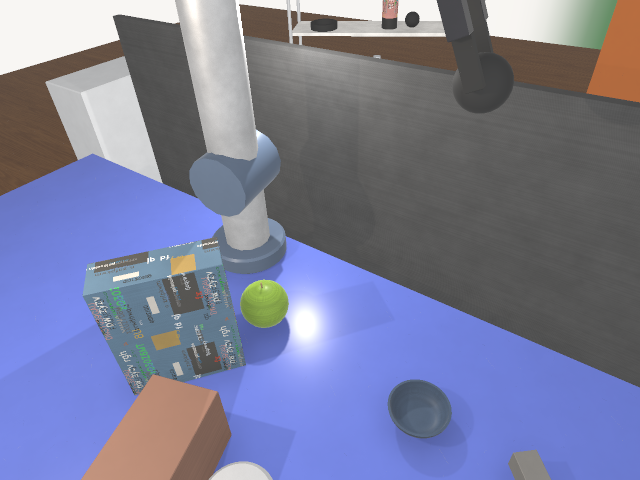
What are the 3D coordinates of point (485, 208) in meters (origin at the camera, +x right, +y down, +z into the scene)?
(0.300, -0.057, 0.819)

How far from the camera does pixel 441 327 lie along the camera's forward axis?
2.329ft

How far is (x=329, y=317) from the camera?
0.73 m

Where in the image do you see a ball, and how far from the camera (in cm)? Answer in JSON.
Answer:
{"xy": [493, 88], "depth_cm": 48.9}

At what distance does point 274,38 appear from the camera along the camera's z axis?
15.009 ft

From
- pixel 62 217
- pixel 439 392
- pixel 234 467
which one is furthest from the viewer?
pixel 62 217

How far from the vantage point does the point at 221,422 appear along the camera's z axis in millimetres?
547

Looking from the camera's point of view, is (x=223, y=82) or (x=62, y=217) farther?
(x=62, y=217)

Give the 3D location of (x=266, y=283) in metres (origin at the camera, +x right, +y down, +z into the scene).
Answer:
(-0.083, 0.068, 0.703)

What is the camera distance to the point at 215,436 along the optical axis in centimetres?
53.6

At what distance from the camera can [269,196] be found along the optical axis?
3.847 ft

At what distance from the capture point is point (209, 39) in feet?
1.95

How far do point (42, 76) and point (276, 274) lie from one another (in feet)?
13.62

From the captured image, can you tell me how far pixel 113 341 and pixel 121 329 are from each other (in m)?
0.02

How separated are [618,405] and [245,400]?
498 mm

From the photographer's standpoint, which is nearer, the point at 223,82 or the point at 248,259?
the point at 223,82

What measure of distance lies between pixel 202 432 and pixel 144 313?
15.8 cm

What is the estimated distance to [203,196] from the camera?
2.463 feet
